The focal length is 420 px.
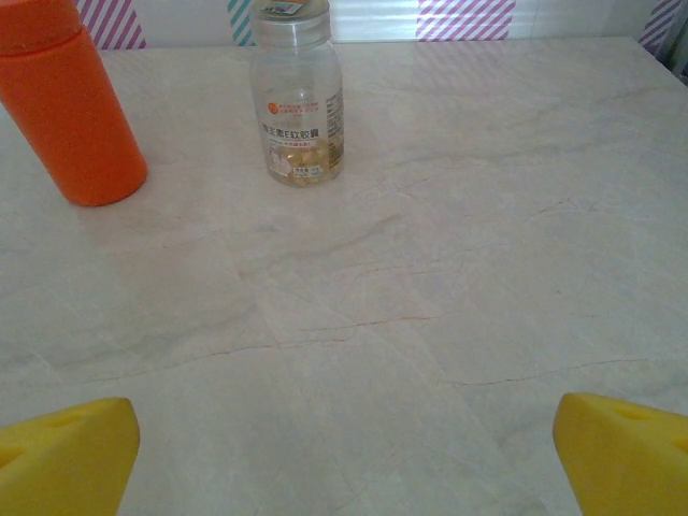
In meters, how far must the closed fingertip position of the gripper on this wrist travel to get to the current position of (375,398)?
0.08

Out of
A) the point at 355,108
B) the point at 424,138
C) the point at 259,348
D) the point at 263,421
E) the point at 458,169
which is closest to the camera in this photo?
the point at 263,421

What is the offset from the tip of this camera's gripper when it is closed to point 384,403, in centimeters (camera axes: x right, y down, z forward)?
(1.7, 2.3, 7.7)

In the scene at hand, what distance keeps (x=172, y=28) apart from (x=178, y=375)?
36.3 cm

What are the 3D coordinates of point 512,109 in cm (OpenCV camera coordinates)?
(13.1, -11.4, 31.8)

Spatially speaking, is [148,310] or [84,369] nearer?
[84,369]

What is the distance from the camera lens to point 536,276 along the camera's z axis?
0.690 feet

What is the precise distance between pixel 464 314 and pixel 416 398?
0.159 ft

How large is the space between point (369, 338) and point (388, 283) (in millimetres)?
33

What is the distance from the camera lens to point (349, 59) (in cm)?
38.1

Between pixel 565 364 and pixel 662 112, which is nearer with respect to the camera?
pixel 565 364

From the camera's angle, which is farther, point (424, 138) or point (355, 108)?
point (355, 108)

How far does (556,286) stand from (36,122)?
0.894 ft

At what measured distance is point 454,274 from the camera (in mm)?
212

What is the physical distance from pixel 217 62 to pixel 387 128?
18.7 centimetres

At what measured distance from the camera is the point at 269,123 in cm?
23.2

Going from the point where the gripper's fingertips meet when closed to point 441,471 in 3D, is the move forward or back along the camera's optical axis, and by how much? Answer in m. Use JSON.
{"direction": "forward", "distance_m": 0.059}

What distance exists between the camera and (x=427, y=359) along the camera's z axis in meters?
0.18

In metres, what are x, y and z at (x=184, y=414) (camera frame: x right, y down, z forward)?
(-0.062, 0.062, 0.169)

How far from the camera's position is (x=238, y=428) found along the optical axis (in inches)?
6.48

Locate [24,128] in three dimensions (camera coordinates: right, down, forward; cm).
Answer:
(-16.3, -6.8, 21.6)

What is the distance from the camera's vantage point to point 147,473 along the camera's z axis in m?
0.15

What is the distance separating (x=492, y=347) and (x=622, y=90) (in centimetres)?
27.7

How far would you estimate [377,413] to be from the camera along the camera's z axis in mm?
167

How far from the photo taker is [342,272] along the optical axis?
215 mm

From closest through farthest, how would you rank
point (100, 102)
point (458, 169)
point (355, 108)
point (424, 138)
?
point (100, 102) < point (458, 169) < point (424, 138) < point (355, 108)

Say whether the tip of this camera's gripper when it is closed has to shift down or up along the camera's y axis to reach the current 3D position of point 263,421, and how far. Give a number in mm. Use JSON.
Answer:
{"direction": "down", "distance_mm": 29}
